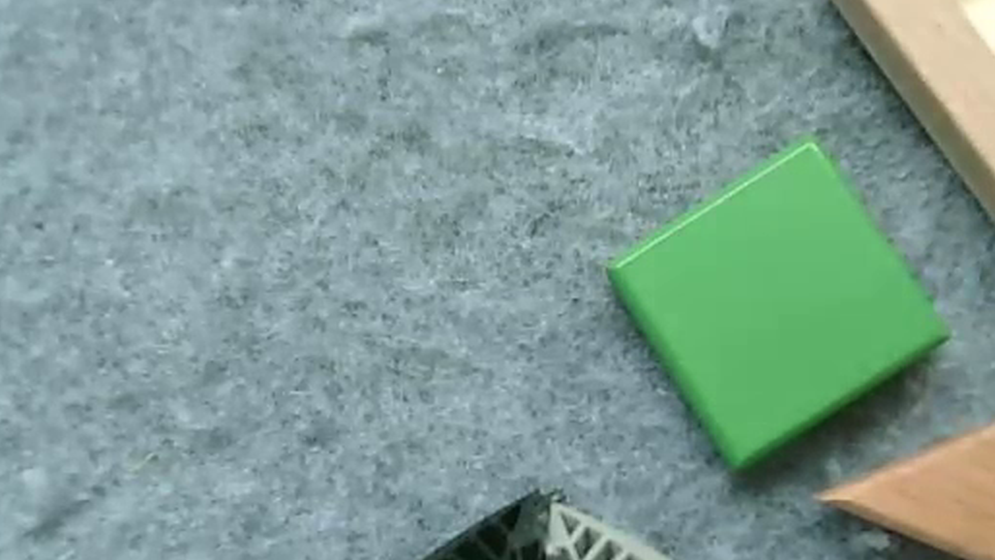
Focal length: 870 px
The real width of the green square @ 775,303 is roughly 3.5 centimetres.
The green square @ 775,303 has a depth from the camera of 12.2 centimetres.
